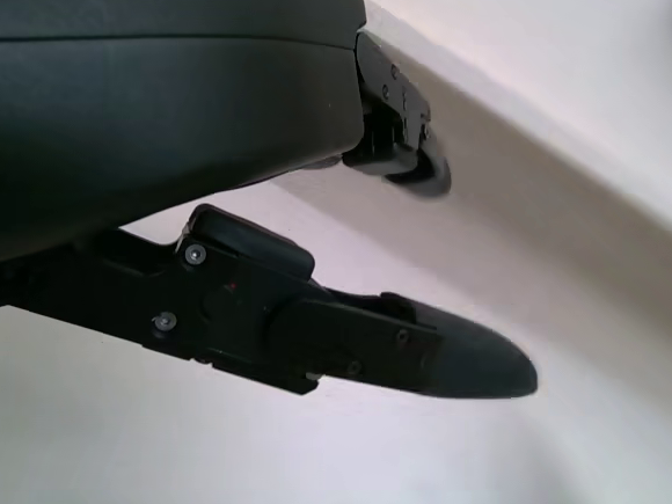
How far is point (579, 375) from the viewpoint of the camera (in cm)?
41.1

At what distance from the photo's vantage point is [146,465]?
194 mm

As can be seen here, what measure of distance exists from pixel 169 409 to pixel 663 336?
0.48 meters

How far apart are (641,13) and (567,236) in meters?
0.20

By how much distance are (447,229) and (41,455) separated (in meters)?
0.35

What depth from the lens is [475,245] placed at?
0.44 meters

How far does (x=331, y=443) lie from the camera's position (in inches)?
9.43

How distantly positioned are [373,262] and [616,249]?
0.25 meters

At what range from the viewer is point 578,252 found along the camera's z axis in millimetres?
459

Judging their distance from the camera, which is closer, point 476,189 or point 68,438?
point 68,438

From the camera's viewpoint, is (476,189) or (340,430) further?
(476,189)

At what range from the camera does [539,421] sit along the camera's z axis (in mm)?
333

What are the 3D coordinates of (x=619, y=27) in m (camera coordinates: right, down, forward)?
(0.247, -0.196, 0.395)

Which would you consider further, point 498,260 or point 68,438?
point 498,260

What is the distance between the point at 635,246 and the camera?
459 mm

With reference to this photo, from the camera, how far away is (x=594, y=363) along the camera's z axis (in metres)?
0.44

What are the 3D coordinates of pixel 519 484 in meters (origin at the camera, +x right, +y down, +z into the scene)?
(0.112, 0.142, 0.280)

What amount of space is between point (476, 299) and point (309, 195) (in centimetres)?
18.5

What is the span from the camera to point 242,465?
8.27 inches

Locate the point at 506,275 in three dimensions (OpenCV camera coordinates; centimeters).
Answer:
(16.5, 2.2, 44.4)

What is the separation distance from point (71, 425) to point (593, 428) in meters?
0.36
